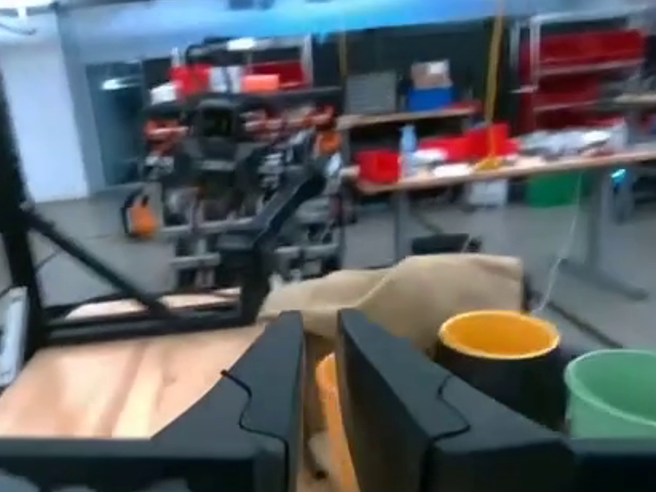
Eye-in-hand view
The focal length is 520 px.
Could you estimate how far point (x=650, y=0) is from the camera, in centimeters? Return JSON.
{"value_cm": 467.7}
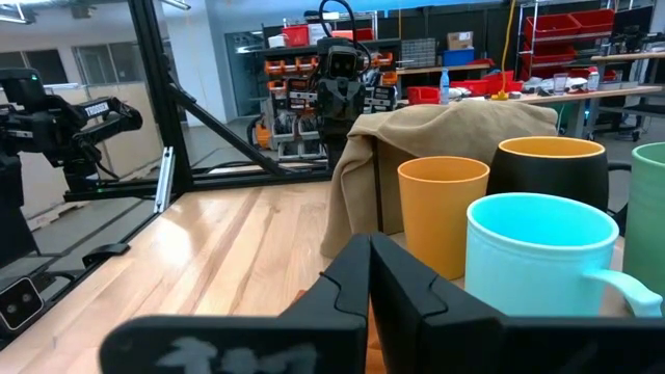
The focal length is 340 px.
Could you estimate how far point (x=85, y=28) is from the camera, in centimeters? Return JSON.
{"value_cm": 429.9}
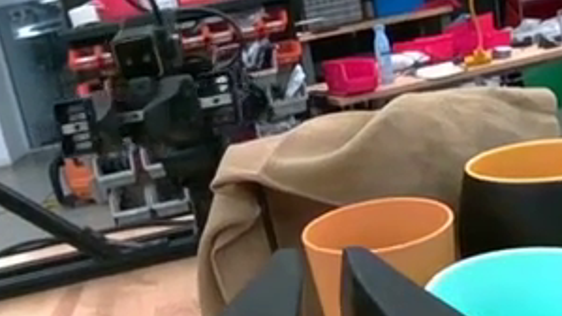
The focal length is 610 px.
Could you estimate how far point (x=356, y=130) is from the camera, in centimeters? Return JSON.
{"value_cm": 37.9}
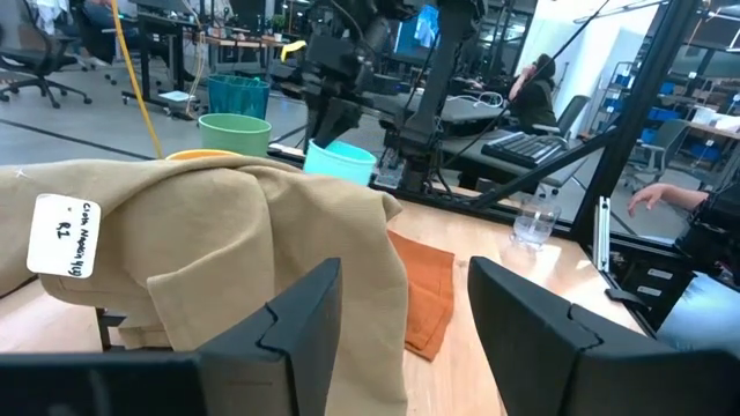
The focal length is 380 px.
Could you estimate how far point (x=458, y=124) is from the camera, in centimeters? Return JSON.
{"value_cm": 118.6}
